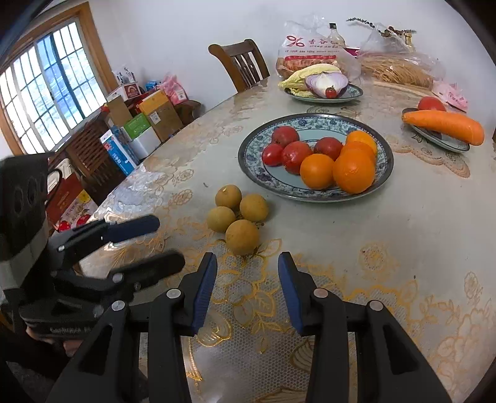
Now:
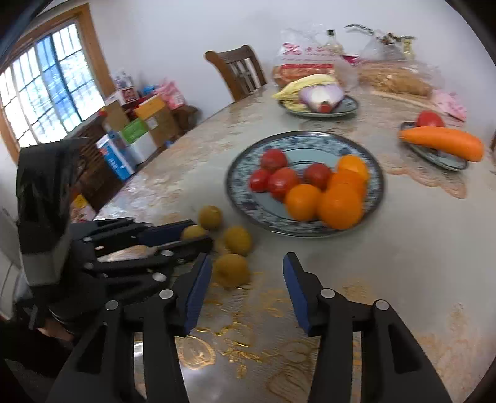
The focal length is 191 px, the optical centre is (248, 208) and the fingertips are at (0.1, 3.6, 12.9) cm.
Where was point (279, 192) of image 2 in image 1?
[293, 163]
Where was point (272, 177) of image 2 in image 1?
[285, 149]
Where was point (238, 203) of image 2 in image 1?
[253, 175]
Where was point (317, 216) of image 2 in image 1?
[333, 181]
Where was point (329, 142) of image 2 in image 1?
[337, 123]
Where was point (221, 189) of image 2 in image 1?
[235, 164]
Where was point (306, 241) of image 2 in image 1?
[323, 208]
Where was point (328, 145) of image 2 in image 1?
[336, 125]
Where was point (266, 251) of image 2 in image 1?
[284, 219]
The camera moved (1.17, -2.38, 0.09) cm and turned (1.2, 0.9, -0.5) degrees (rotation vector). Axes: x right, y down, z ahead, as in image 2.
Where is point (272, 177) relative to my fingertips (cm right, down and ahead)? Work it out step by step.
Match in image 1: (285, 149)
Lens distortion: too large to triangulate
Depth by eye ≈ 17.7 cm
Right of the camera = (x - centre x) · depth / focal length = (272 - 248) · 17.7 / 191 = 2.2 cm
Down from the camera = (y - centre y) · depth / focal length = (177 - 208) · 17.7 / 191 = -2.9 cm
Offset = (right, down, depth) - fingertips = (2.2, -2.9, 17.7) - (0.1, 3.6, 12.9) = (2.1, -6.5, 4.8) cm
If I closed now, would that point be between the fingertips? no
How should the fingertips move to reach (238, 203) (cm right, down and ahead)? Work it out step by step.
Match in image 1: (253, 175)
Lens distortion: small
Corrected for the turn = (253, 175) rotated by (-1.2, -0.9, 0.5) degrees = (250, 179)
Parallax in y = 179 - 203 = -24 px
Pixels from centre = 179 - 208 = -29 px
Depth = (focal length · move down - pixels from centre · move ahead) / parallax = (191 · (-2.38) - (-29) · 0.09) / (-24) = (-454.58 - (-2.61)) / (-24) = -451.97 / (-24) = 18.8 cm
Right of the camera = (x - centre x) · depth / focal length = (238 - 248) · 18.8 / 191 = -1.0 cm
Down from the camera = (y - centre y) · depth / focal length = (203 - 208) · 18.8 / 191 = -0.5 cm
Offset = (right, down, depth) - fingertips = (-1.0, -0.5, 18.8) - (0.1, 3.6, 12.9) = (-1.1, -4.1, 5.9) cm
If I closed now, would that point be between the fingertips? no
